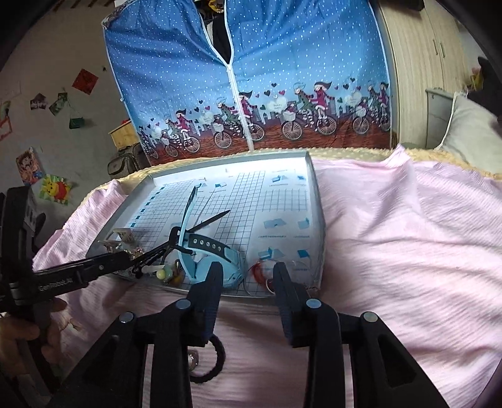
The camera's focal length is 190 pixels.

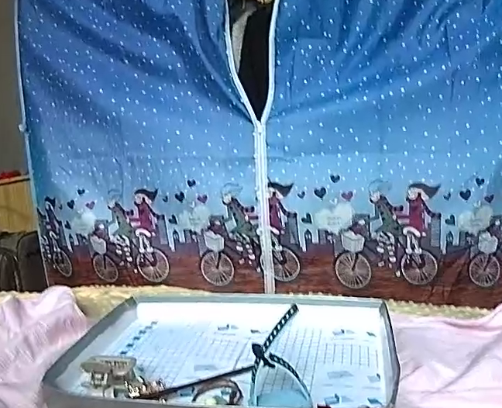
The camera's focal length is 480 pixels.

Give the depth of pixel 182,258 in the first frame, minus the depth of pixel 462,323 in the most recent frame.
-37.5 centimeters.
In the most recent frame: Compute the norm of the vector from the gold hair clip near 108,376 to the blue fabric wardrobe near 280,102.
93.0 centimeters.
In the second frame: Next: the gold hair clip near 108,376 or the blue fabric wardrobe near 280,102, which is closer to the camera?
The gold hair clip.
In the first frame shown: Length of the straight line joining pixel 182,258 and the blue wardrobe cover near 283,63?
87.9 centimeters.
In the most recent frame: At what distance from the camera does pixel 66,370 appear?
47.4 centimeters.
